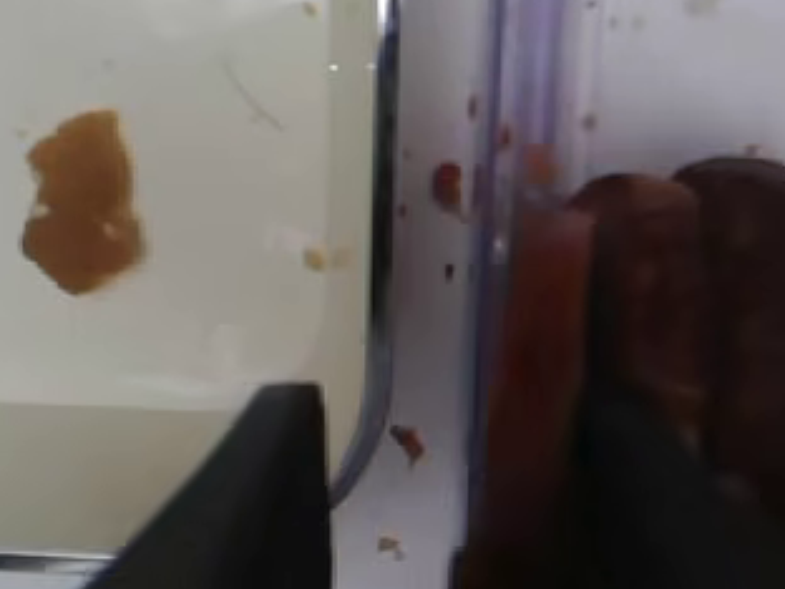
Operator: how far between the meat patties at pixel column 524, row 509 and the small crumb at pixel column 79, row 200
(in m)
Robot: 0.087
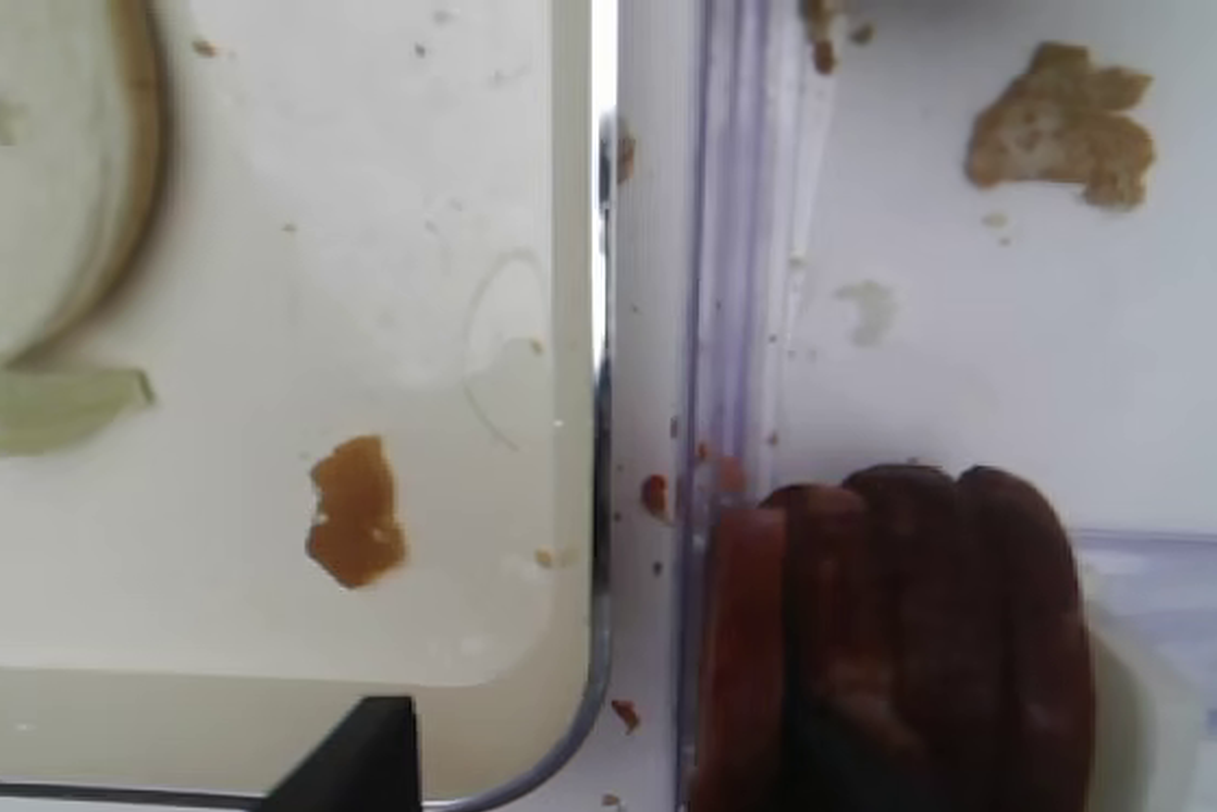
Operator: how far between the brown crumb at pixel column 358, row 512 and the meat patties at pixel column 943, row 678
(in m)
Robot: 0.099
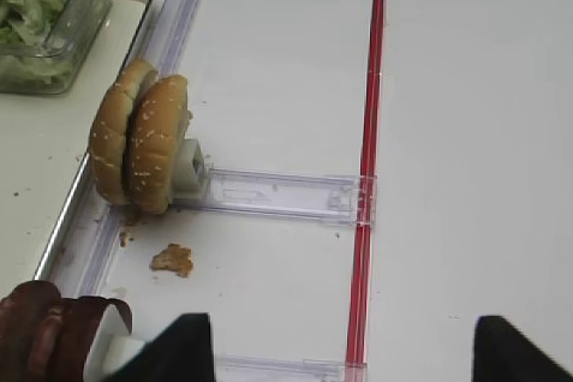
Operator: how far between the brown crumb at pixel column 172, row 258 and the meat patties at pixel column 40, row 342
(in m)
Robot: 0.104
